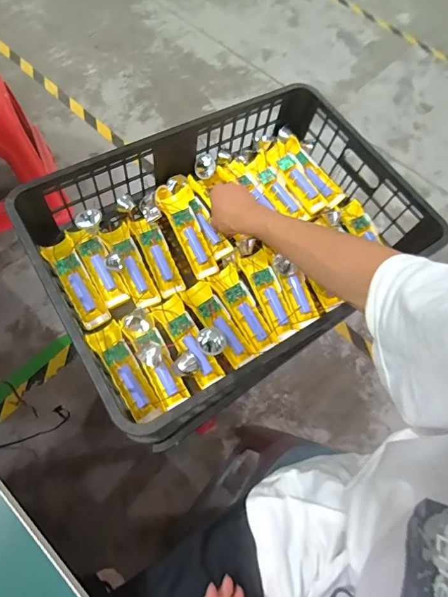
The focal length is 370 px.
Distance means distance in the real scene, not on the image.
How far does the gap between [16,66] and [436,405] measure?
78.28 inches

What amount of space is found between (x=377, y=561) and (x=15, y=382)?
3.369ft

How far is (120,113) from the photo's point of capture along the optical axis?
1518 millimetres

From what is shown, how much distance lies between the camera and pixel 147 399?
551 mm

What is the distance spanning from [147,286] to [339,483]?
1.261 ft

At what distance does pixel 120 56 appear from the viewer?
5.577 ft

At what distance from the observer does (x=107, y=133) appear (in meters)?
1.47

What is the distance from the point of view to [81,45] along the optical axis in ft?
5.52

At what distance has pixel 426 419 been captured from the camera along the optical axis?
0.34 metres

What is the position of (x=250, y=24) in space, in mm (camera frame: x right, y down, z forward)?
(131, -1362, 1814)

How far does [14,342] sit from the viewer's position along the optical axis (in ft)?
3.68

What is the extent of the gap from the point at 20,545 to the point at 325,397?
96.5cm

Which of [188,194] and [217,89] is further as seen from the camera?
[217,89]

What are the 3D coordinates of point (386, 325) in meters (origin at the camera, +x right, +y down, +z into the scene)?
(0.156, 0.025, 0.367)

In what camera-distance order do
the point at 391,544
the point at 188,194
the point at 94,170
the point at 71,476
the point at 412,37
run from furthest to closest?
1. the point at 412,37
2. the point at 71,476
3. the point at 188,194
4. the point at 94,170
5. the point at 391,544

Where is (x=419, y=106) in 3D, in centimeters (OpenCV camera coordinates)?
(88.5, -87.3, 169.9)

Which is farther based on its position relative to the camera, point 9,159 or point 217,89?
point 217,89

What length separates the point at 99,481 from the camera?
39.77 inches

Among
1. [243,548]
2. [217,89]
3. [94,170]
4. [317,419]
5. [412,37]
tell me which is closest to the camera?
[243,548]

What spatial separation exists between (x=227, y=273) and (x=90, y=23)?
6.066 feet

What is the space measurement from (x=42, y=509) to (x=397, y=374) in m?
1.04

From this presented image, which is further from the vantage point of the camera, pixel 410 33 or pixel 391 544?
pixel 410 33

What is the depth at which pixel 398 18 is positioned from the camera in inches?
76.09
